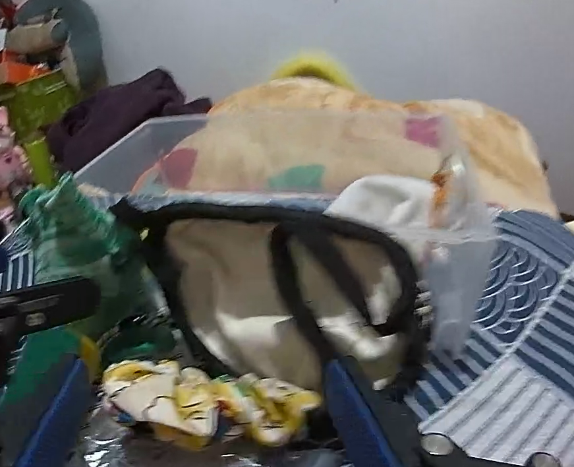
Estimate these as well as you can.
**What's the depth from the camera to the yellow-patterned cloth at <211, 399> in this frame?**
about 115 mm

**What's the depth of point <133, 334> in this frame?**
about 193 mm

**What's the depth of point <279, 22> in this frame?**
about 1397 mm

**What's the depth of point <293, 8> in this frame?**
about 1354 mm

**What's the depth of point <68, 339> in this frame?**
about 172 mm

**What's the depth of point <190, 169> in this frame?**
about 354 mm

